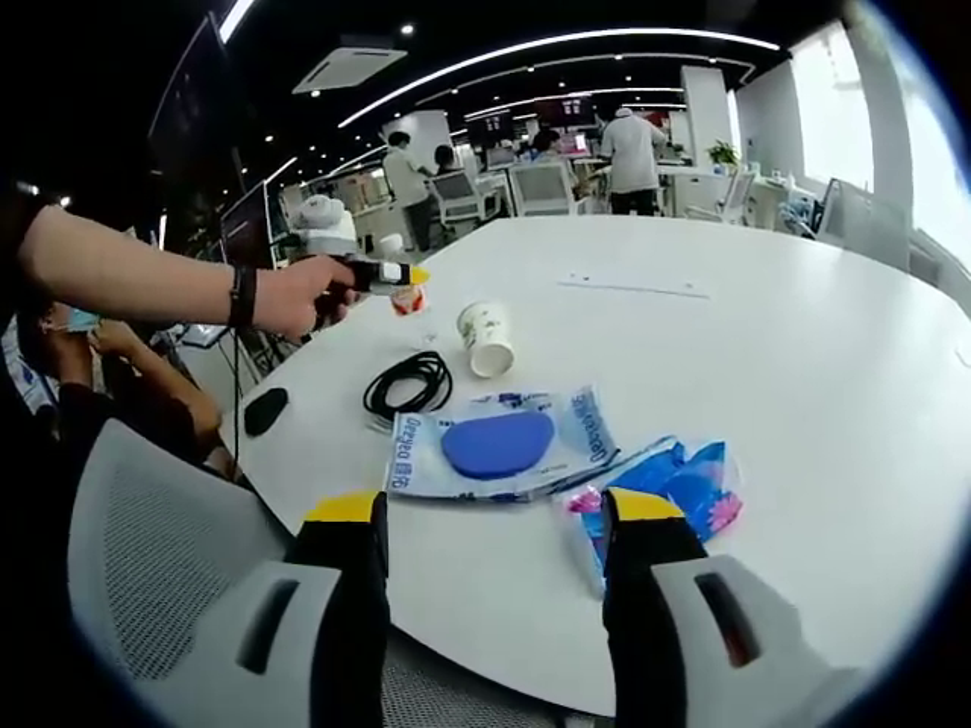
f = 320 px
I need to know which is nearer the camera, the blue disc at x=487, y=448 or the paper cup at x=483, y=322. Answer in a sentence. It's the blue disc.
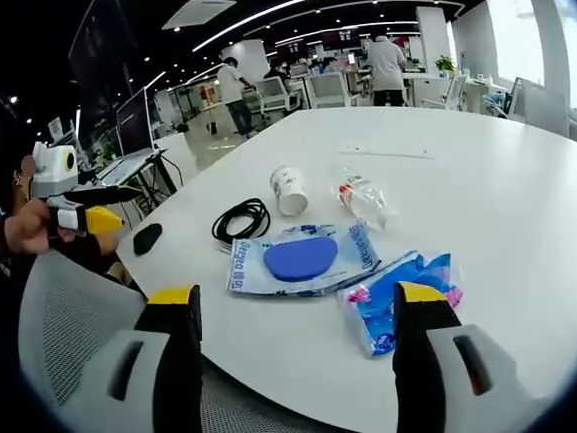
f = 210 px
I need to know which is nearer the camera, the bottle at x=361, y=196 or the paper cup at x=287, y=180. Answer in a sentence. It's the bottle.
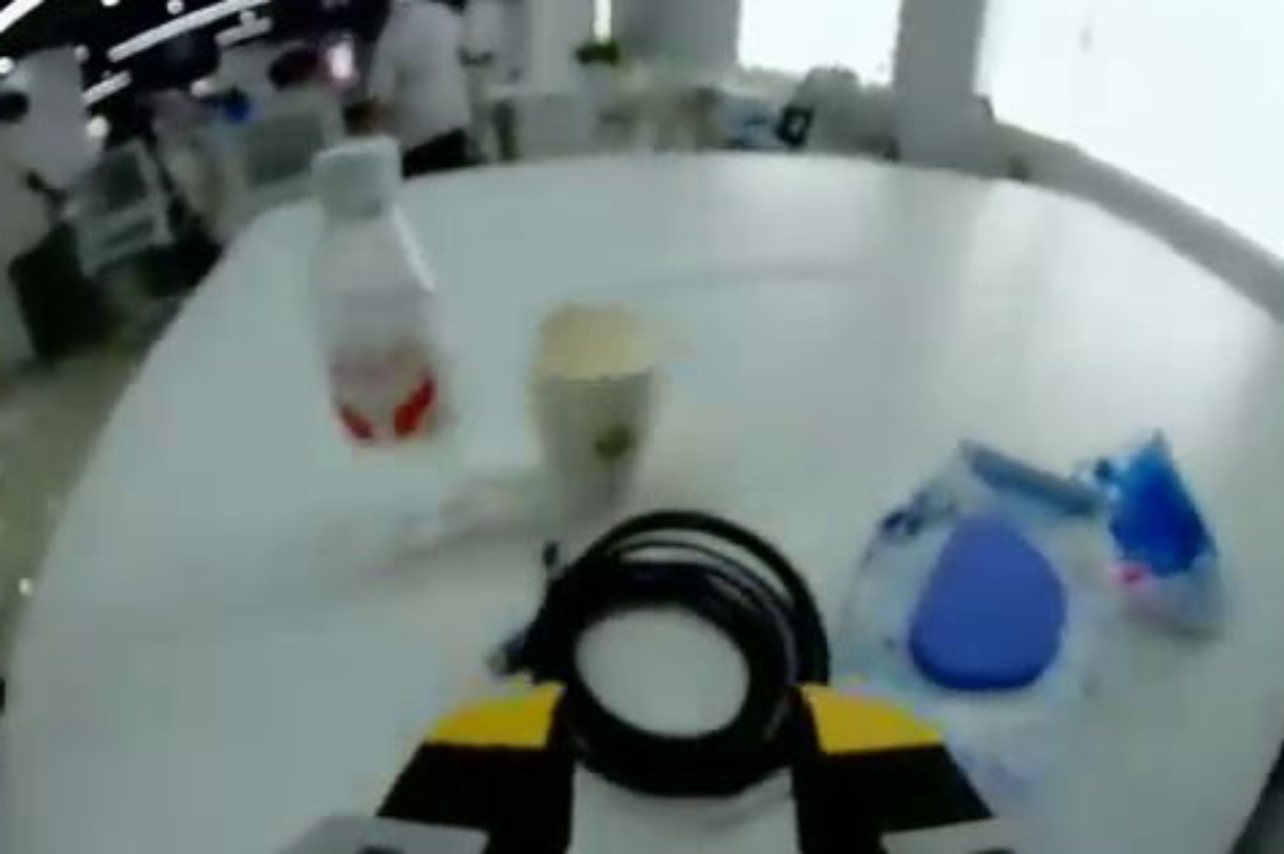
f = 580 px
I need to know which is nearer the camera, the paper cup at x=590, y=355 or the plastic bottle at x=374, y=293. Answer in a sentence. It's the plastic bottle.
